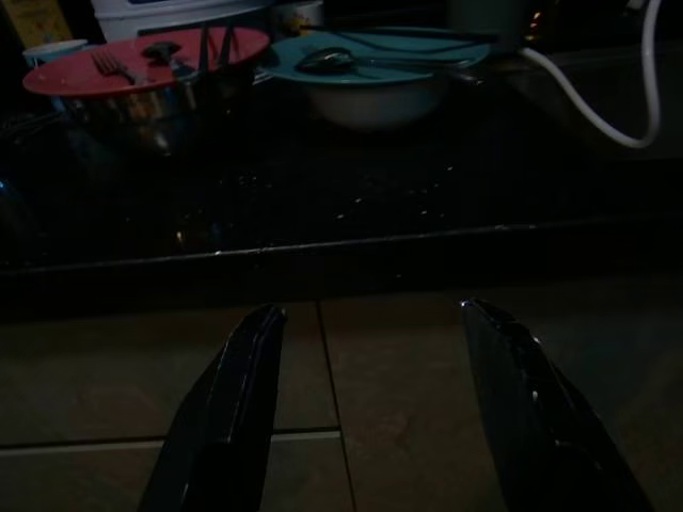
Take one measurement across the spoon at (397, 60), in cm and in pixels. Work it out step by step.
Real size ≈ 15.9 cm
Endpoints: (301, 60), (470, 60)
Size in pixels = 470 − 301 = 169 px
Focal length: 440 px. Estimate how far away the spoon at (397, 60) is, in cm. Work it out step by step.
Distance from the camera = focal length × real size ÷ size in pixels = 440 × 15.9 ÷ 169 = 41.4 cm
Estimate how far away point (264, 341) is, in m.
0.09
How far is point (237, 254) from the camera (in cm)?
27.0
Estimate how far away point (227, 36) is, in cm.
41.0
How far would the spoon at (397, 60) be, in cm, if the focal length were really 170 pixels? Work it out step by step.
Distance from the camera = focal length × real size ÷ size in pixels = 170 × 15.9 ÷ 169 = 16.0 cm
